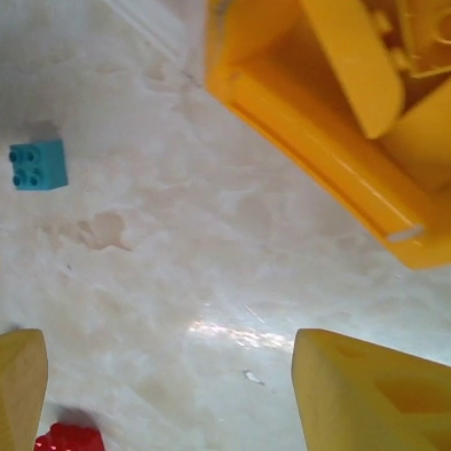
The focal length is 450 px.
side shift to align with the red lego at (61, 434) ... 8.2 cm to the left
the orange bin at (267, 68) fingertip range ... 14.0 cm
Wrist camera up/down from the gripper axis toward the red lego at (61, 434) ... down
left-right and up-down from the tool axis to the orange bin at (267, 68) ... 4.4 cm to the right, then 3.1 cm up
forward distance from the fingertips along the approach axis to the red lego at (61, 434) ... 15.7 cm
